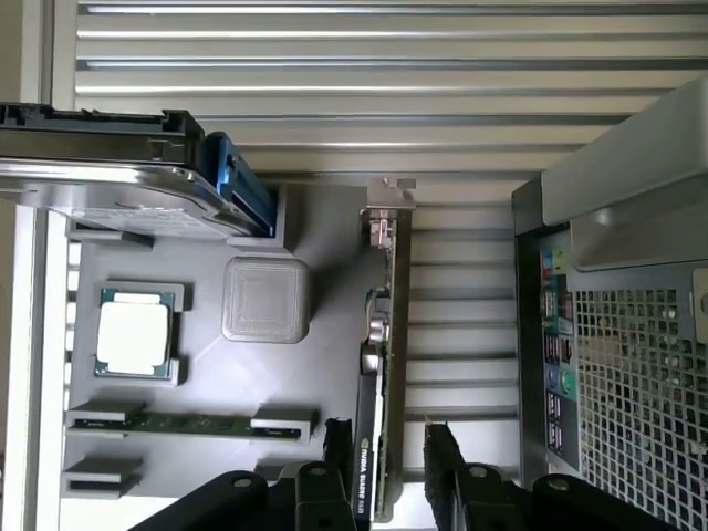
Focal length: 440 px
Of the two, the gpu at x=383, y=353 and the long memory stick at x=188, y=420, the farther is the long memory stick.
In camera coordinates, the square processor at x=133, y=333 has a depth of 27.0 cm.
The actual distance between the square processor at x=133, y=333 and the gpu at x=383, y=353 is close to 16.2 cm.
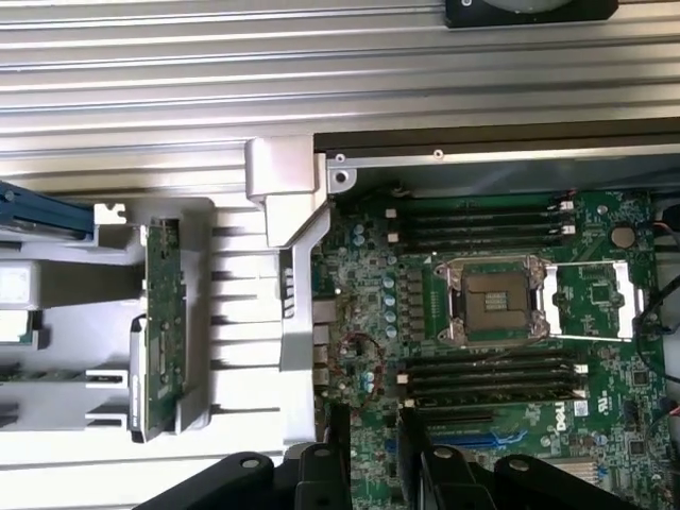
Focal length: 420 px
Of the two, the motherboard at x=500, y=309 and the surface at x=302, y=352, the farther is the motherboard at x=500, y=309.
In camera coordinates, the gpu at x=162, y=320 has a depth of 31.3 cm.
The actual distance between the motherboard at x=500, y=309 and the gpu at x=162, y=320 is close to 27.4 cm.
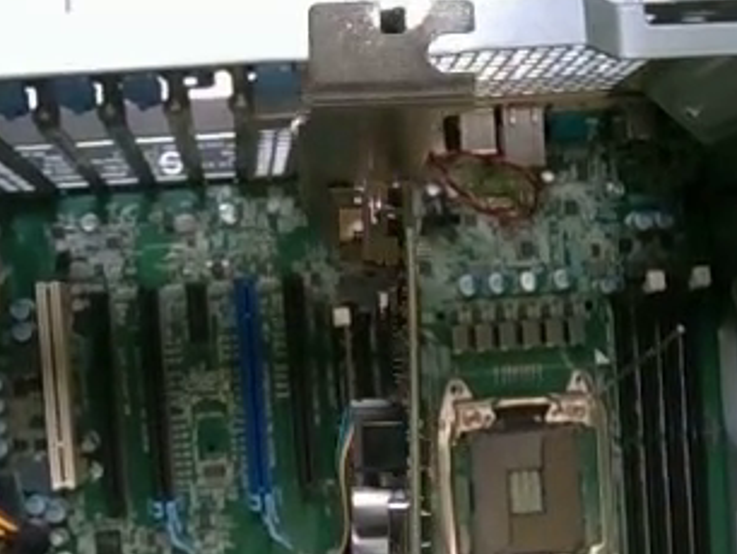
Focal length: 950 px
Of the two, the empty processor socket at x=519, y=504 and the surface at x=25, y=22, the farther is the empty processor socket at x=519, y=504.
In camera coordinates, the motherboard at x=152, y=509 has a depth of 37.9 cm.
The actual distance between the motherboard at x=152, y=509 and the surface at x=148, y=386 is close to 5.2 cm.
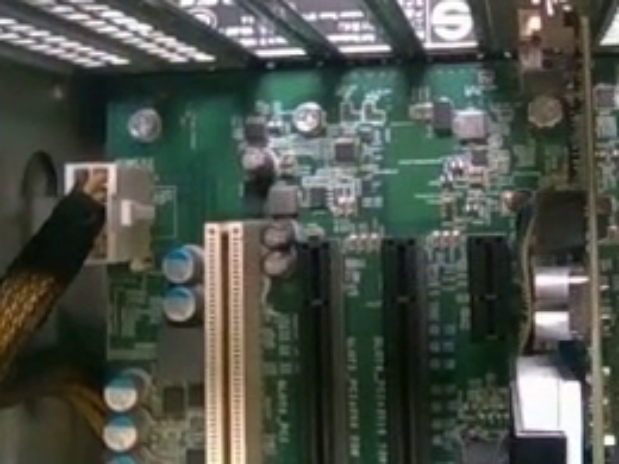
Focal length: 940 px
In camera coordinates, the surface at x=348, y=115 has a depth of 23.3 cm.
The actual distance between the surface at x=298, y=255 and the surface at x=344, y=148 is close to 2.8 cm.
